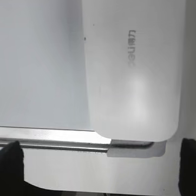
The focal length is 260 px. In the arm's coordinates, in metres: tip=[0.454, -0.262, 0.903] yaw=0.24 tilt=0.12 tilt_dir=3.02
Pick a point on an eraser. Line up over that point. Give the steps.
Eraser: pixel (134, 58)
Where the gripper would land: (109, 103)
Offset right in the image ≈ 0.016 m
Offset up in the image ≈ 0.032 m
Image right, in the arm's axes = (cos(yaw), sin(yaw)) = (cos(0.24), sin(0.24)) = (0.971, 0.238)
Image up, in the arm's axes = (-sin(yaw), cos(yaw)) = (-0.238, 0.971)
Move = offset right × image right + offset up × image up = 0.016 × (0.971, 0.238) + 0.032 × (-0.238, 0.971) = (0.008, 0.035) m
Goal = tip + move = (0.454, -0.262) + (0.008, 0.035) = (0.462, -0.227) m
Distance to move = √(0.008² + 0.035²) = 0.036 m
Lined up before moving (within 0.02 m)? 0.036 ≥ 0.02, so no
